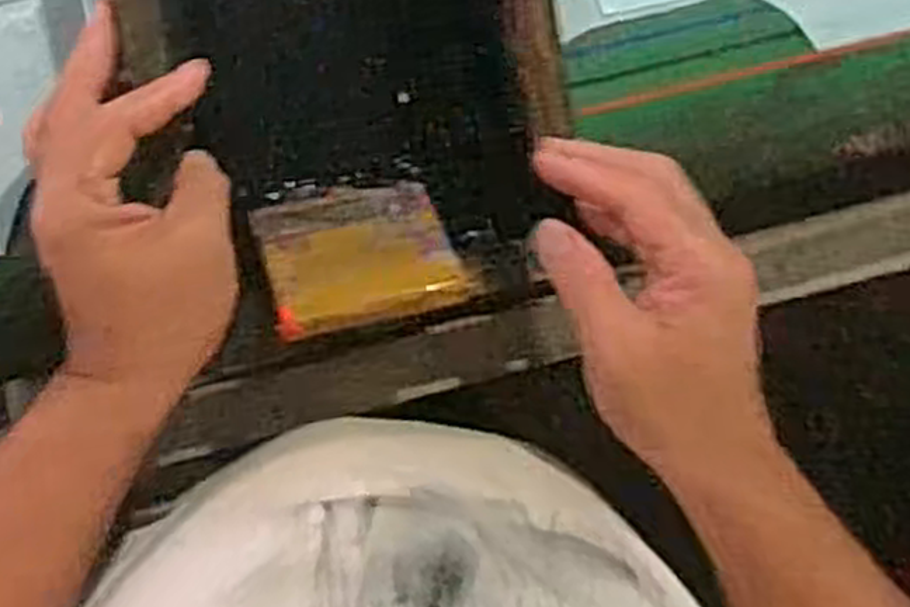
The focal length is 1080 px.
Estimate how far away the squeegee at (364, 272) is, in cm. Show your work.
Opposite edges: (275, 327), (476, 277)
Real size: about 9.7 cm
Size in pixels = sqrt((476 - 275)^2 + (327 - 277)^2) = 207 px
Distance from the camera = focal length * real size / size in pixels = 1080 * 9.7 / 207 = 50.6 cm
